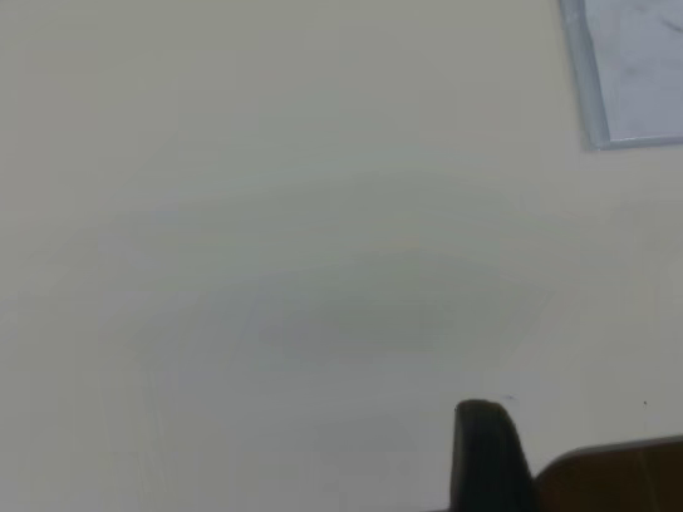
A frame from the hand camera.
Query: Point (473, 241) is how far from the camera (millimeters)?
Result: 523 millimeters.
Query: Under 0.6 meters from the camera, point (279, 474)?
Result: Yes.
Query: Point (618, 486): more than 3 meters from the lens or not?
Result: No.
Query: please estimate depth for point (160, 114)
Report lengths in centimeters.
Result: 58.6 centimeters.
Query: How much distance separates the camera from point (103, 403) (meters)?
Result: 0.489 meters.
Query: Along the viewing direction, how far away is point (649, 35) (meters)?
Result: 0.588 meters.
